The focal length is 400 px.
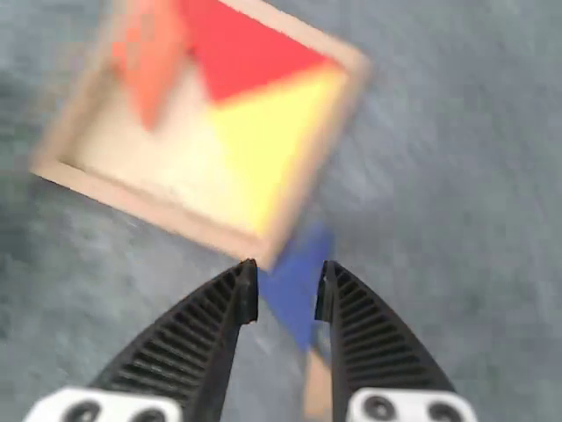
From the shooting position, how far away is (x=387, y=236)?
21.1cm

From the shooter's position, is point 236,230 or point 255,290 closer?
point 255,290

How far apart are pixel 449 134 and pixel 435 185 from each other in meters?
0.03

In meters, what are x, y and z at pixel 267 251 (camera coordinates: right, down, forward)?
(-0.004, 0.022, 0.197)

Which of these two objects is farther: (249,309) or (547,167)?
(547,167)

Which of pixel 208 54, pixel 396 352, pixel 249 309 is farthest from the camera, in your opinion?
pixel 208 54

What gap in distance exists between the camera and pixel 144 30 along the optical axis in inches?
7.64

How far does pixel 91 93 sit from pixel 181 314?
0.14 meters

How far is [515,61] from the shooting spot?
0.711ft

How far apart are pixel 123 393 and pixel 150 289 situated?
0.430 feet

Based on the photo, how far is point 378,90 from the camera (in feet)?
0.69

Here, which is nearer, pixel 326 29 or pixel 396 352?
pixel 396 352

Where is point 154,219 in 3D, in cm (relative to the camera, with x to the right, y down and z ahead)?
(-5.9, 0.6, 19.4)

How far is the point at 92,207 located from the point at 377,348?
0.525ft

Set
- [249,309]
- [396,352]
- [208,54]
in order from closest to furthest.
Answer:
[396,352]
[249,309]
[208,54]

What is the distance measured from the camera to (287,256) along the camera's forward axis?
0.20m

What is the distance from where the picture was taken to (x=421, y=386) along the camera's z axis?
8.0 centimetres

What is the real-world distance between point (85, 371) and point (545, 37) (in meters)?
0.30

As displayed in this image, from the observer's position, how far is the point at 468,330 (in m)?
0.21

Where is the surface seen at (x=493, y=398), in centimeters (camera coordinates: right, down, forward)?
(11.7, 10.3, 21.5)

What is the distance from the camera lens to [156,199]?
7.80 inches

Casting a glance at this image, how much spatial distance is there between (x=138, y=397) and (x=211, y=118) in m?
0.15

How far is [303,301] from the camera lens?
19.8 centimetres
